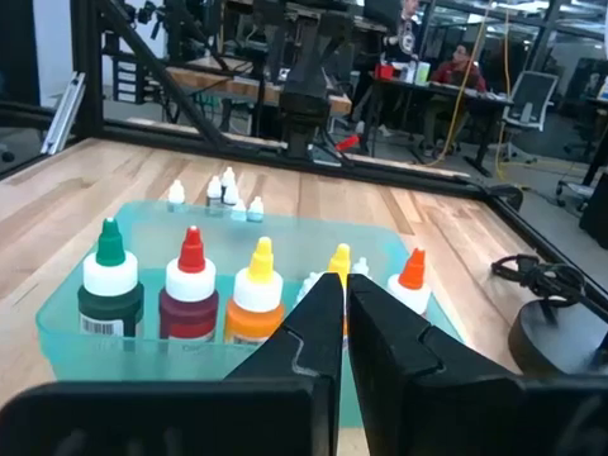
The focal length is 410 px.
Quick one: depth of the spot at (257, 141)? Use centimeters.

81.4 cm

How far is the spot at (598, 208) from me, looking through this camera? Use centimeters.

318.0 cm

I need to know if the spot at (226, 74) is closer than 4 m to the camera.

yes

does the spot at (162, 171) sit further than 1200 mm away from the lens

no

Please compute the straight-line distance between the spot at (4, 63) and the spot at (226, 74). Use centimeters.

229.4 cm

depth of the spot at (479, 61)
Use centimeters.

408.6 cm

